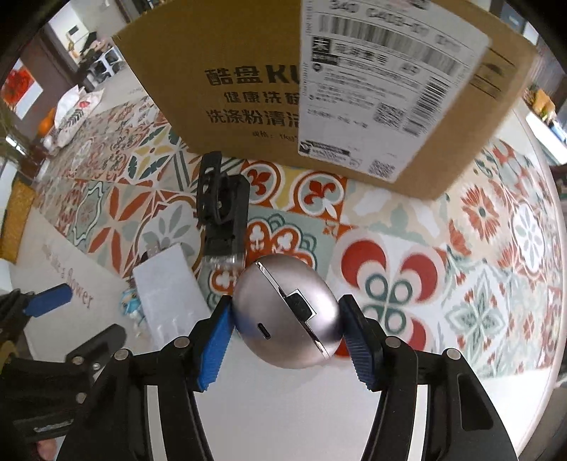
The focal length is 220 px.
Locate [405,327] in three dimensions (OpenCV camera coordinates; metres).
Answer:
(0.082, 0.057, 0.127)

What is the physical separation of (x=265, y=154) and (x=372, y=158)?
3.29 inches

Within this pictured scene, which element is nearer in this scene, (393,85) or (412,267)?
(393,85)

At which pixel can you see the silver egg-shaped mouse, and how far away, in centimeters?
[289, 310], 9.4 centimeters

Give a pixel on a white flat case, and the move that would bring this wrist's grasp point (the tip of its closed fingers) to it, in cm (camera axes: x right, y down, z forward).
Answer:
[167,284], offset (-8.7, -0.8, 0.9)

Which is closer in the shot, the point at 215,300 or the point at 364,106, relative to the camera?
the point at 364,106

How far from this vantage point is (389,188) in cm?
15.2

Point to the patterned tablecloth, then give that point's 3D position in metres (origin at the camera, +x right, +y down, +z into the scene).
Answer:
(425, 248), at (0.104, 0.003, 0.140)

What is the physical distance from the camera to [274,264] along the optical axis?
4.11 inches

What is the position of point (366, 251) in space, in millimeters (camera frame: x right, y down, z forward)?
(56, 5, 146)

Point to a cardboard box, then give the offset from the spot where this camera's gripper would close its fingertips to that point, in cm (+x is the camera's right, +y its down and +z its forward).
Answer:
(319, 89), offset (1.5, -11.4, -4.0)

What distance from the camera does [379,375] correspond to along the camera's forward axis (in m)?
0.063

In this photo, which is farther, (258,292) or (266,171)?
(266,171)

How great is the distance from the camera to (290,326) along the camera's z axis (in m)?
0.092

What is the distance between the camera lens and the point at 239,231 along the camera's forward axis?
14.2 cm

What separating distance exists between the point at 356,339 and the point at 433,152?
11.0 centimetres

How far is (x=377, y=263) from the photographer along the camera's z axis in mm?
143

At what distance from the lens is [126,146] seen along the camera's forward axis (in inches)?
8.99

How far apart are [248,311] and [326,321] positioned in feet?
0.119

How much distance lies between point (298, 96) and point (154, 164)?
0.189 m

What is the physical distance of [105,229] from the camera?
18.8 centimetres
